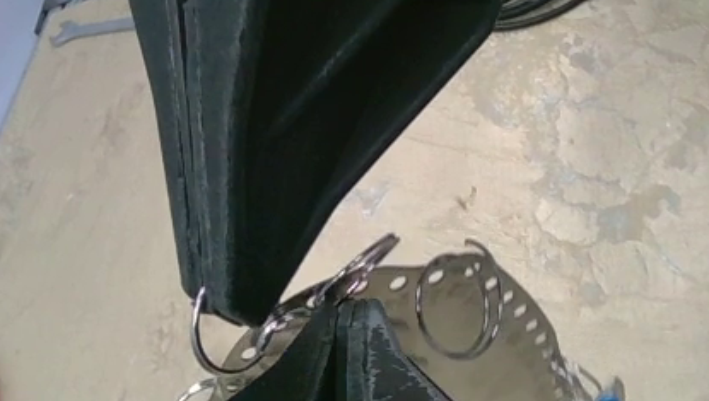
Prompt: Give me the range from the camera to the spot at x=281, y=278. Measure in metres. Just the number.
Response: 0.137

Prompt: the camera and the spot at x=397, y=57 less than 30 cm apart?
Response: yep

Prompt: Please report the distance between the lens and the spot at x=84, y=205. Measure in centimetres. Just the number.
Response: 66.0

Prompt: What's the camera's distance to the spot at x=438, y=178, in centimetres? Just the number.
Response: 49.0

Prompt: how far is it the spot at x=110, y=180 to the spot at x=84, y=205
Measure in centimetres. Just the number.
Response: 3.2

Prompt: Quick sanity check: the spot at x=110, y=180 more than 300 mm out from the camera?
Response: yep

